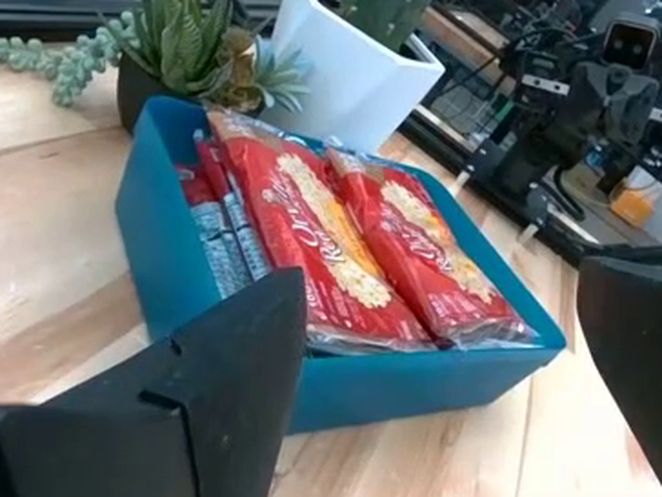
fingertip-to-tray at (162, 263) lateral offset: 11.9cm to the left
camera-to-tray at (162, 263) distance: 28.7cm
